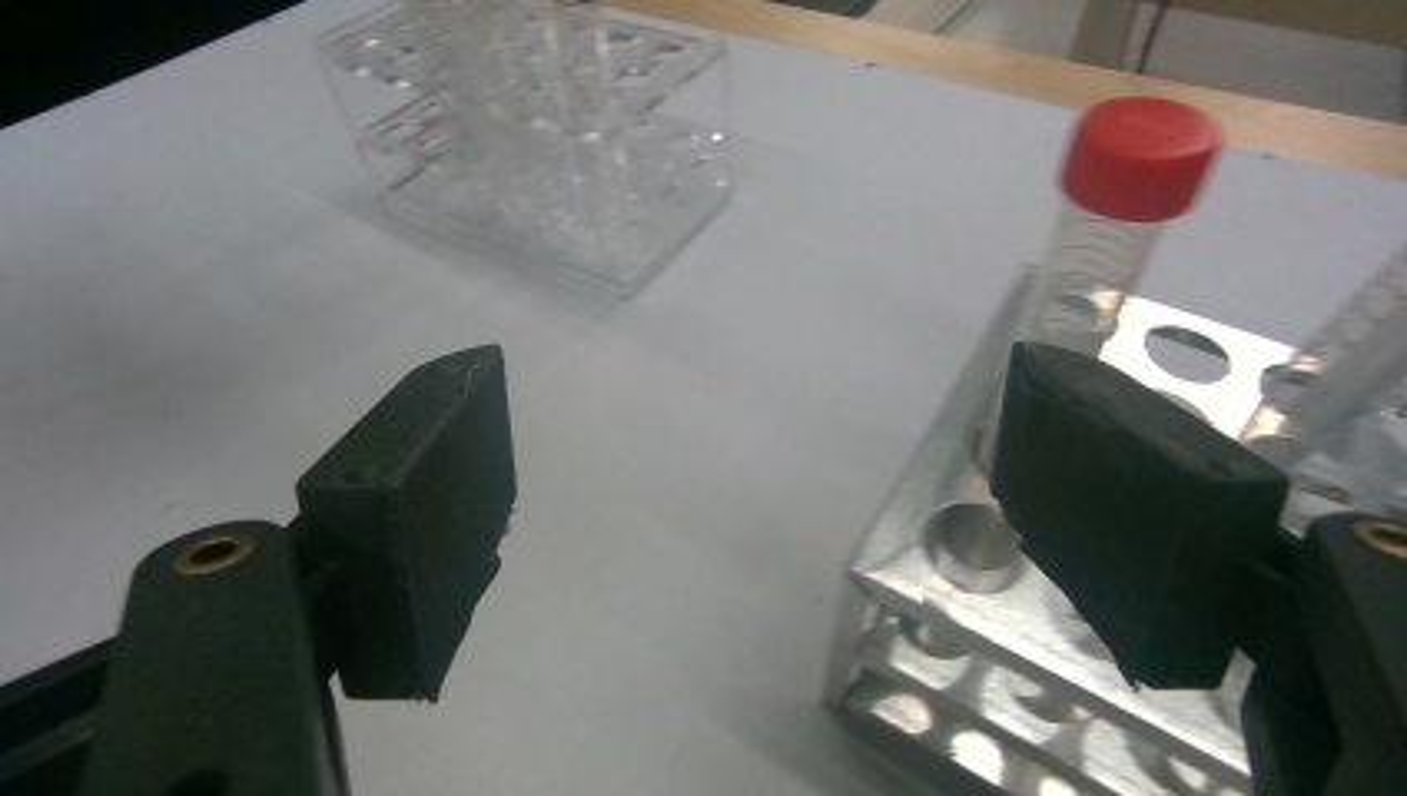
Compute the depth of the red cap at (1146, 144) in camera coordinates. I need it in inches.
4.3 inches.
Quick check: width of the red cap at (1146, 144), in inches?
0.7 inches.
